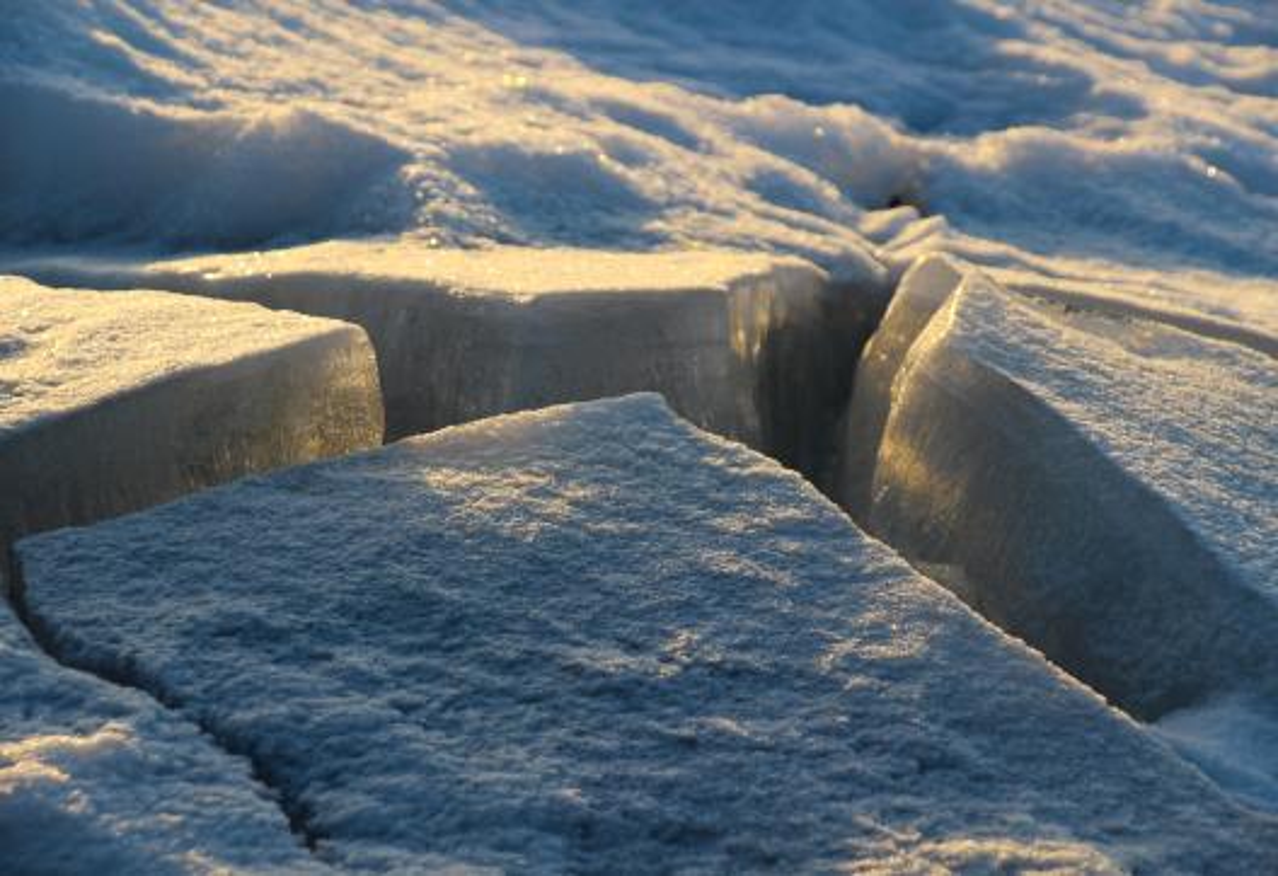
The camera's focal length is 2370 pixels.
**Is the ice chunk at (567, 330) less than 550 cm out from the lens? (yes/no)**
Yes.

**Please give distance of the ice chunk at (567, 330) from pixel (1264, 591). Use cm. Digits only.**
101

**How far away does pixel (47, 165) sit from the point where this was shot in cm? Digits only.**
393

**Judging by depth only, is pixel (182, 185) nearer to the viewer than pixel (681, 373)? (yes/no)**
No.

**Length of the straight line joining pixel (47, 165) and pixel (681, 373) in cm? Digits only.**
127

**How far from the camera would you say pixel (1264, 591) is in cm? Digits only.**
267

